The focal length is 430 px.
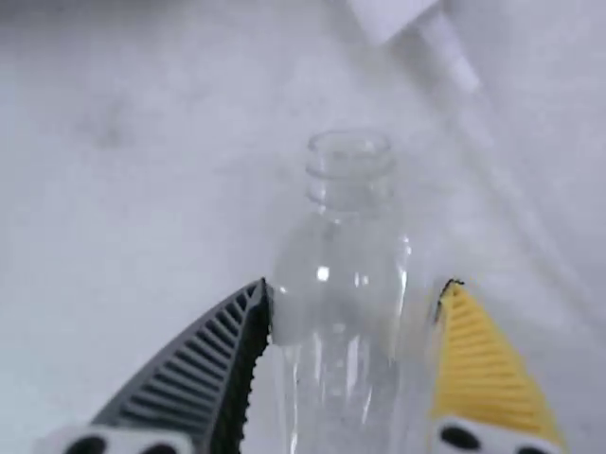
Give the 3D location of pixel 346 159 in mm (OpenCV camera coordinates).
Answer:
(12, -19, 115)

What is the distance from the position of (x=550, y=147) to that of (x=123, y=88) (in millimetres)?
121

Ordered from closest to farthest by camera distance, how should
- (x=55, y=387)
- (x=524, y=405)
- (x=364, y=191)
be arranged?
(x=524, y=405) < (x=364, y=191) < (x=55, y=387)

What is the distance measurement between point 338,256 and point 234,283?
0.047m

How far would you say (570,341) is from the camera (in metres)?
0.126

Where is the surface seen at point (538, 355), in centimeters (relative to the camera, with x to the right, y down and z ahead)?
(7.3, 3.9, 13.3)

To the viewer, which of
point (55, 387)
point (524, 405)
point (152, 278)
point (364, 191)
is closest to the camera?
point (524, 405)

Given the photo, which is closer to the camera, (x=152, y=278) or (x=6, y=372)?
(x=152, y=278)

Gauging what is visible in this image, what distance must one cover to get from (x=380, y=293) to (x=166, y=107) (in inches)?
3.40

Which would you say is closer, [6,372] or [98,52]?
[98,52]

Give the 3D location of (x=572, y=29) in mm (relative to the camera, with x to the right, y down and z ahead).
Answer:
(59, -44, 93)

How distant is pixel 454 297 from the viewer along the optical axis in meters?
0.118

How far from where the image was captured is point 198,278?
0.160 metres

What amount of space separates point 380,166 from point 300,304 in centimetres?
5.1

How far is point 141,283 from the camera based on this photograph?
172 mm

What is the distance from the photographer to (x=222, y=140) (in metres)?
0.130

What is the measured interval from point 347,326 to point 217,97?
3.16 inches

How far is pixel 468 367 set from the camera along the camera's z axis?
3.71 inches

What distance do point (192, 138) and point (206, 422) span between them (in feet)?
0.276

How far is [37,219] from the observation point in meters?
0.175

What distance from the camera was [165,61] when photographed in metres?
0.122

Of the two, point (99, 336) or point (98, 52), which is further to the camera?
point (99, 336)

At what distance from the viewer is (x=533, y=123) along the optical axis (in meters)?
0.105
